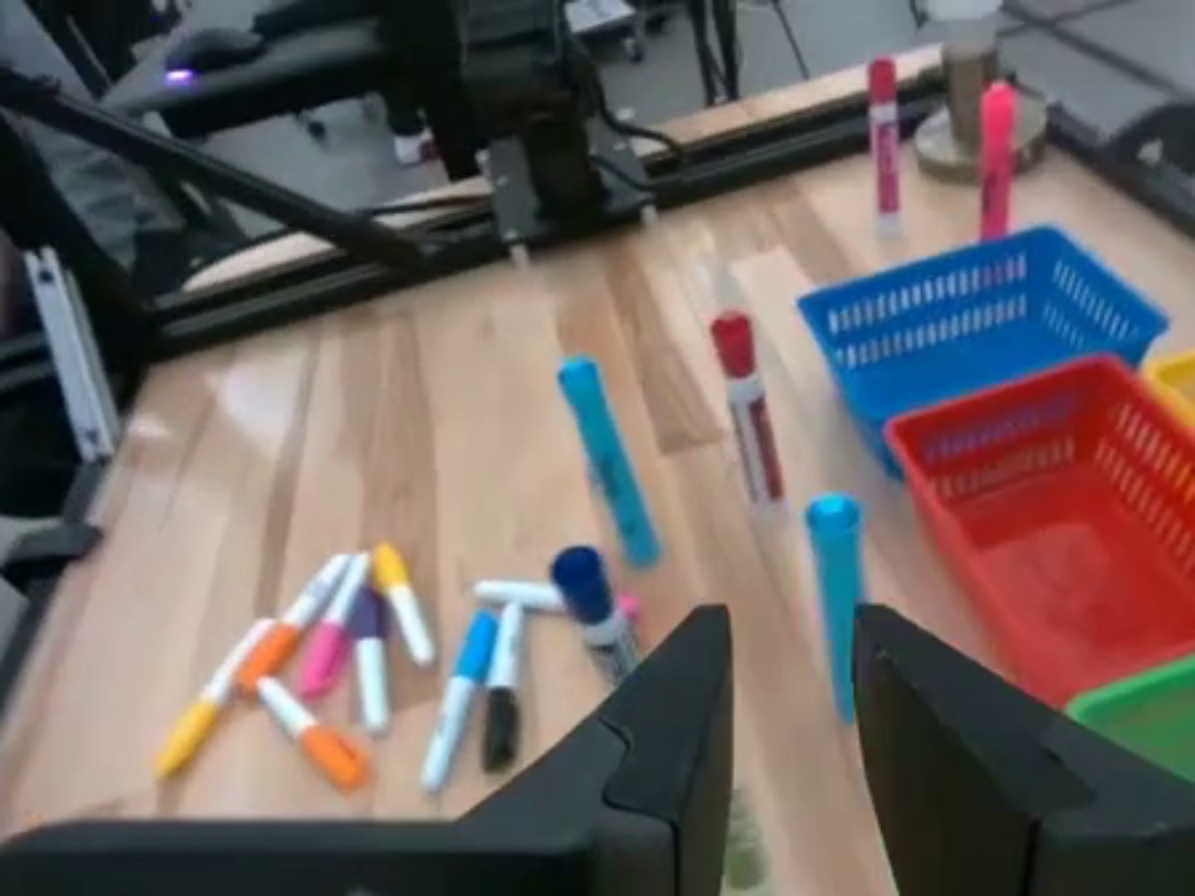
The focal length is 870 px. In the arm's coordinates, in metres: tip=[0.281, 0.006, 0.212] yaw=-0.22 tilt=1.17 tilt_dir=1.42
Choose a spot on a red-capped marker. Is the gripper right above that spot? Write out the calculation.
Red-capped marker: pixel (732, 332)
Where the gripper would land: below the image
Error right in the image ~ -0.018 m
Error up in the image ~ 0.238 m
Image right, in the arm's axes = (cos(yaw), sin(yaw)) = (cos(-0.22), sin(-0.22)) = (0.976, -0.218)
Image up, in the arm's axes = (-sin(yaw), cos(yaw)) = (0.218, 0.976)
Move = error right * image right + error up * image up = -0.018 * (0.976, -0.218) + 0.238 * (0.218, 0.976) = (0.034, 0.236) m
New position = tip + move = (0.281, 0.006) + (0.034, 0.236) = (0.315, 0.242) m
Length of the move = sqrt(0.034**2 + 0.236**2) = 0.238 m
Lined up (within 0.02 m)? 0.238 >= 0.02, so no
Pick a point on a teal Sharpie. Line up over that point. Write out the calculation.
Teal Sharpie: pixel (582, 388)
Where the gripper would land: below the image
Error right in the image ~ -0.082 m
Error up in the image ~ 0.221 m
Image right, in the arm's axes = (cos(yaw), sin(yaw)) = (cos(-0.22), sin(-0.22)) = (0.976, -0.218)
Image up, in the arm's axes = (-sin(yaw), cos(yaw)) = (0.218, 0.976)
Move = error right * image right + error up * image up = -0.082 * (0.976, -0.218) + 0.221 * (0.218, 0.976) = (-0.032, 0.234) m
New position = tip + move = (0.281, 0.006) + (-0.032, 0.234) = (0.249, 0.240) m
Length of the move = sqrt((-0.032)**2 + 0.234**2) = 0.236 m
Already lined up (within 0.02 m)? 0.236 >= 0.02, so no
